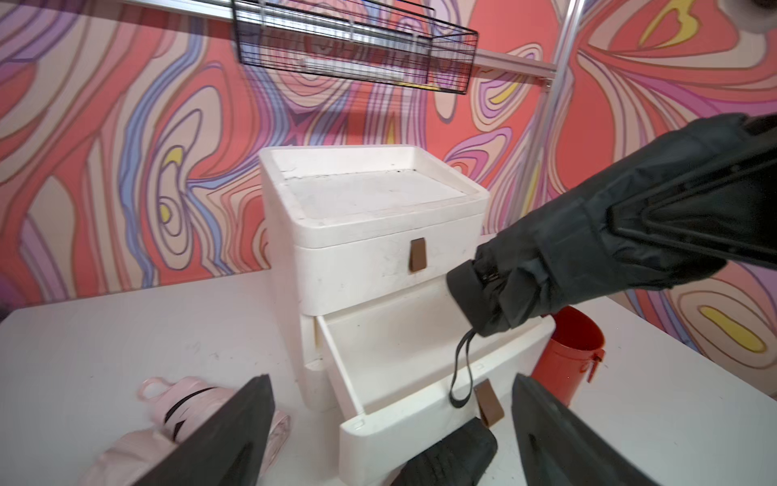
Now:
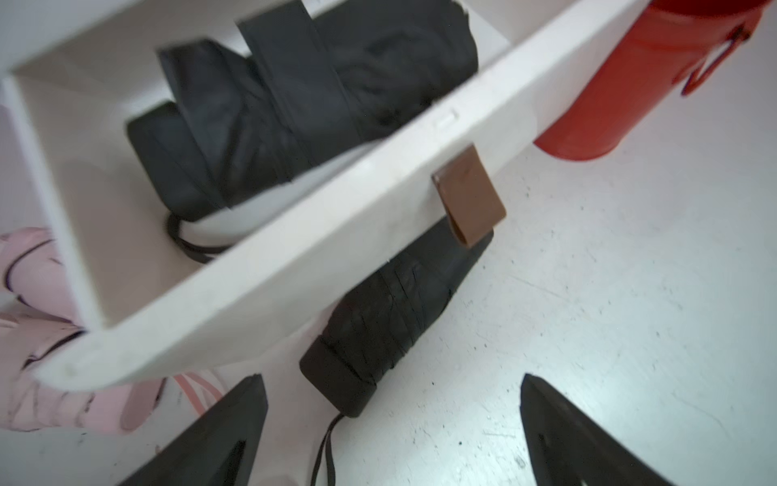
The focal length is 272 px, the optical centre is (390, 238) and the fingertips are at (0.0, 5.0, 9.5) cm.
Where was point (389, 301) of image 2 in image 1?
[433, 480]
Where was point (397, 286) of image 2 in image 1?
[439, 469]
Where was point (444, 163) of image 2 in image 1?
[478, 383]
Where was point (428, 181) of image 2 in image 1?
[470, 391]
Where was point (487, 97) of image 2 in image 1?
[493, 361]
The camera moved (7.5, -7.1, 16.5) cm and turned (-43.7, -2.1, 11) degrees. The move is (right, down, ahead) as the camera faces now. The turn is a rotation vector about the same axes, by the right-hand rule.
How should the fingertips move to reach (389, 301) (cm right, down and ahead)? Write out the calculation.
In image 1: (433, 480)
Lens distortion: small, but non-square pixels can throw off triangulation
Depth ~ 18.3 cm
Right of the camera ~ -0.1 cm
Down from the camera ~ 4.0 cm
From the fingertips = (right, down, depth) - fingertips = (-0.1, 4.0, 18.3) - (0.0, 5.0, 9.5) = (-0.1, -1.0, 8.8) cm
Is that point where the fingertips would close? no
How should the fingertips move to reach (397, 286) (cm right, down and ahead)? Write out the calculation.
In image 1: (439, 469)
Lens distortion: small, but non-square pixels can throw off triangulation
Depth ~ 18.5 cm
Right of the camera ~ 0.5 cm
Down from the camera ~ 3.1 cm
From the fingertips = (right, down, depth) - fingertips = (0.5, 3.1, 18.5) - (0.0, 5.0, 9.5) = (0.5, -1.9, 9.0) cm
Is that point where the fingertips would close? no
